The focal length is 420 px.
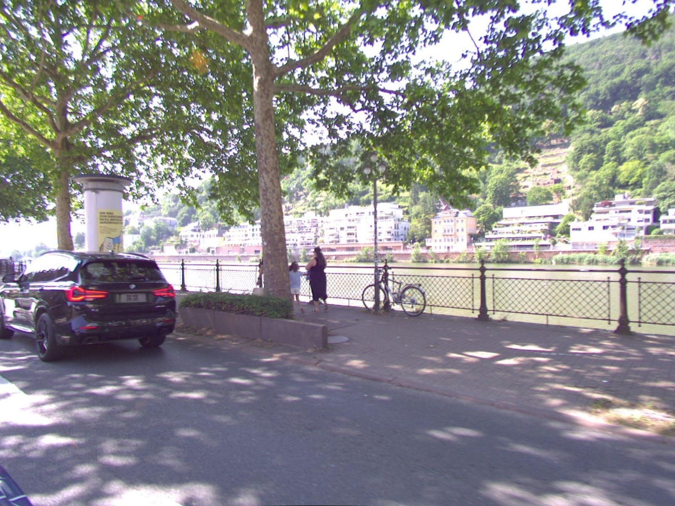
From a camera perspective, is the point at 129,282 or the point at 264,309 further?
the point at 264,309

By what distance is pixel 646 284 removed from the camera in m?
7.59

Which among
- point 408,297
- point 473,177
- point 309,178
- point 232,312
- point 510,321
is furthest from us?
point 309,178

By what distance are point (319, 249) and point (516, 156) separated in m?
5.06

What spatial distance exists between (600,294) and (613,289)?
0.78 feet

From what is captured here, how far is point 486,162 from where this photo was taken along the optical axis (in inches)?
407

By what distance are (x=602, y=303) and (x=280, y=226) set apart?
20.7 feet

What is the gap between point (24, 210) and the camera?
44616 mm

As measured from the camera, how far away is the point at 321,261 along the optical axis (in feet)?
35.2

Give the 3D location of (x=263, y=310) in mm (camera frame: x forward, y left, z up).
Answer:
(7948, 1428, -1075)

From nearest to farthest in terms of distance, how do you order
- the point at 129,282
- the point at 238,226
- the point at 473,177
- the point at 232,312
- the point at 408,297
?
the point at 129,282, the point at 232,312, the point at 408,297, the point at 473,177, the point at 238,226

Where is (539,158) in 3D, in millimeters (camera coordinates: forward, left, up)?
(9738, -4554, 2071)

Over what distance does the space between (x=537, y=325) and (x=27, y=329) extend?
30.2 feet

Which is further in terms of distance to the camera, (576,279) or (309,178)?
(309,178)

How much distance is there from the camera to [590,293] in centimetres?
800

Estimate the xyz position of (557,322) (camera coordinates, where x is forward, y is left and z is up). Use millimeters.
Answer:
(8535, -4317, -1327)

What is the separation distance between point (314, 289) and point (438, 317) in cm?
313

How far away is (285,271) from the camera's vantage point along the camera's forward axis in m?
8.87

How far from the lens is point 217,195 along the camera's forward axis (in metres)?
18.5

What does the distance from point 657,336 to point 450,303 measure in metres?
3.65

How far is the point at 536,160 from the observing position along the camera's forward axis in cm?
972

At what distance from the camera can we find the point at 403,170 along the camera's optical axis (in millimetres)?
12169

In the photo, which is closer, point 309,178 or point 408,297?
point 408,297
